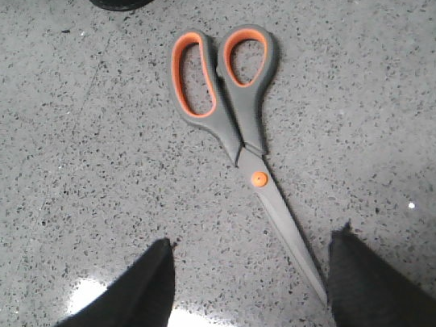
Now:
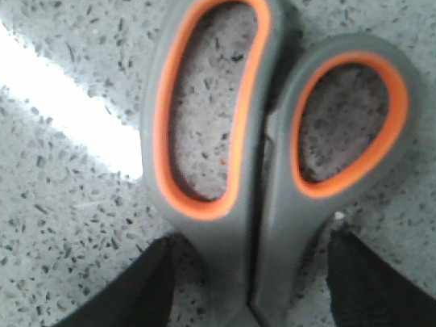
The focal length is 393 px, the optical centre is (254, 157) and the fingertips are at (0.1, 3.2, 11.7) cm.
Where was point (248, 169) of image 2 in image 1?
[217, 90]
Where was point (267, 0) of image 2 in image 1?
[198, 33]
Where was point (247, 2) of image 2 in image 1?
[192, 39]
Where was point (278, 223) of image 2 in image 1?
[236, 102]
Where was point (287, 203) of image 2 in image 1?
[236, 93]
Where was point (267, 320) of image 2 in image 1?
[255, 147]
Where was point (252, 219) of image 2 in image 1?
[228, 109]
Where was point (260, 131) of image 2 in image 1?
[216, 77]
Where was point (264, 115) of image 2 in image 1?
[215, 71]
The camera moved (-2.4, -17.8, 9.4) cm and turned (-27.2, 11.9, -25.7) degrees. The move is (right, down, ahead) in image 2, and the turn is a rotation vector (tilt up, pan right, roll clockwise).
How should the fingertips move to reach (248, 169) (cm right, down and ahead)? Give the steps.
In image 1: (217, 90)
Lens distortion: small
Without the rotation = (217, 90) rotated by (27.2, -11.9, 25.7) degrees = (206, -174)
Disparity in y = -174 − 169 = -343 px
Pixels from centre = -174 − 157 = -331 px
Depth = (focal length × move down − pixels from centre × move ahead) / disparity = (393 × (-17.8) − (-331) × 9.4) / (-343) = (-6995.4 − (-3111.4)) / (-343) = -3884 / (-343) = 11.3 cm
Right of the camera = (x − centre x) × depth / focal length = (248 − 254) × 11.3 / 393 = -0.2 cm
Down from the camera = (y − centre y) × depth / focal length = (169 − 157) × 11.3 / 393 = 0.3 cm
Offset = (right, down, depth) − fingertips = (-0.2, 0.3, 11.3) − (0.1, 3.2, 11.7) = (-0.3, -2.9, -0.4) cm
If I closed now, would that point be between the fingertips? no
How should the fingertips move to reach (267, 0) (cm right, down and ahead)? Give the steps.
In image 1: (198, 33)
Lens distortion: small
Without the rotation = (198, 33) rotated by (27.2, -11.9, 25.7) degrees = (215, -281)
Disparity in y = -281 − 0 = -281 px
Pixels from centre = -281 − 157 = -438 px
Depth = (focal length × move down − pixels from centre × move ahead) / disparity = (393 × (-17.8) − (-438) × 9.4) / (-281) = (-6995.4 − (-4117.2)) / (-281) = -2878.2 / (-281) = 10.2 cm
Right of the camera = (x − centre x) × depth / focal length = (267 − 254) × 10.2 / 393 = 0.3 cm
Down from the camera = (y − centre y) × depth / focal length = (0 − 157) × 10.2 / 393 = -4.1 cm
Offset = (right, down, depth) − fingertips = (0.3, -4.1, 10.2) − (0.1, 3.2, 11.7) = (0.2, -7.3, -1.5) cm
If I closed now, would that point be between the fingertips? no
